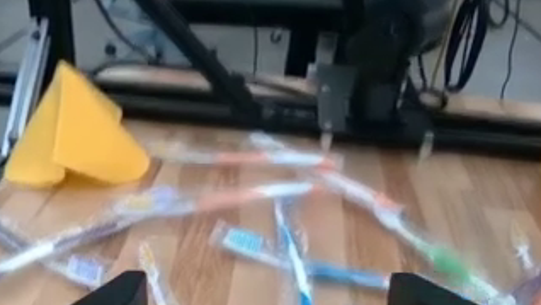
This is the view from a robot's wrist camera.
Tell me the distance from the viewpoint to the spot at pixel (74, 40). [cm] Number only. 60.8
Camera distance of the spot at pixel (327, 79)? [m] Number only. 0.745
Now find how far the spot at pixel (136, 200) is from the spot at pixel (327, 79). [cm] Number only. 36.0
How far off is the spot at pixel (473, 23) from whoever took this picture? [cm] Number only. 142.9
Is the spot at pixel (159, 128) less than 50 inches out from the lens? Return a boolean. True
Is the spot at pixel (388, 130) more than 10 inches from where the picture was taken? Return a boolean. True
